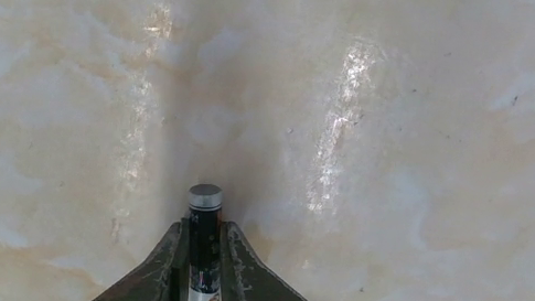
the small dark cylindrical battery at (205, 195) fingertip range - 1.3 centimeters
